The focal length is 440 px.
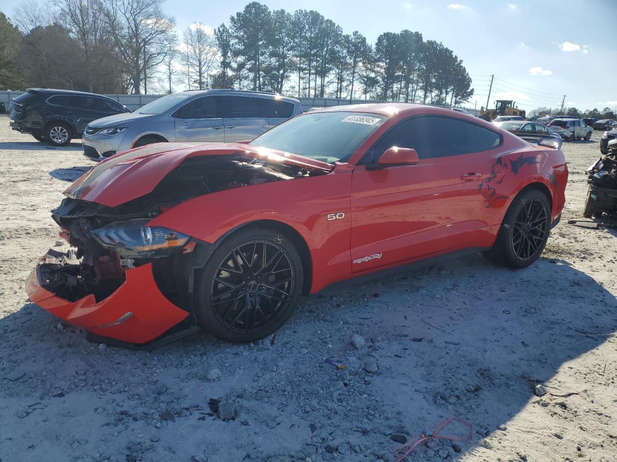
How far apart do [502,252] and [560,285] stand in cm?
61

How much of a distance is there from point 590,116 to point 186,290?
82446 mm

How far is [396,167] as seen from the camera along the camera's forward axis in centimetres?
347

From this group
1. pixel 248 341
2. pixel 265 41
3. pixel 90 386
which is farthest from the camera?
pixel 265 41

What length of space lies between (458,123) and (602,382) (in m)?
2.42

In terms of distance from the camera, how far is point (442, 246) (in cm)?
390

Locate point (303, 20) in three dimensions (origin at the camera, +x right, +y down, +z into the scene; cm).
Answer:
(-59, -2465, 5109)

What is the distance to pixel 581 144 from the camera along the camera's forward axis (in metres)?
29.5

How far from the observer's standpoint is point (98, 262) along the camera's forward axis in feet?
9.05

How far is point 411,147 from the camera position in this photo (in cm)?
368

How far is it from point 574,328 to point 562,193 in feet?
6.43

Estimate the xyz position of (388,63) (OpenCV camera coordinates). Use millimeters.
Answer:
(10150, -21246, 55156)

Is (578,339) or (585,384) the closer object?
(585,384)

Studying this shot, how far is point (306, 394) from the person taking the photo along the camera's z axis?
2510mm

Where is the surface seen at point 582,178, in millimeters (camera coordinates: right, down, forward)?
(7468, -1428, 11906)

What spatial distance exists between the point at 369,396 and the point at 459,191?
2140mm

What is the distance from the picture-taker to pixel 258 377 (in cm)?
263

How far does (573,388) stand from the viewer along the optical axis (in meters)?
2.71

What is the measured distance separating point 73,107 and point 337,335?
13.2 m

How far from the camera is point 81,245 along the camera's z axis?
2.92 metres

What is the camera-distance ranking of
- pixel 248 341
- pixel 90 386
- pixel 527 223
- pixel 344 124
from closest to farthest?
pixel 90 386 < pixel 248 341 < pixel 344 124 < pixel 527 223

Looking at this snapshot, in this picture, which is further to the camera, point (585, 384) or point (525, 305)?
point (525, 305)

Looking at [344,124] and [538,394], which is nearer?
[538,394]
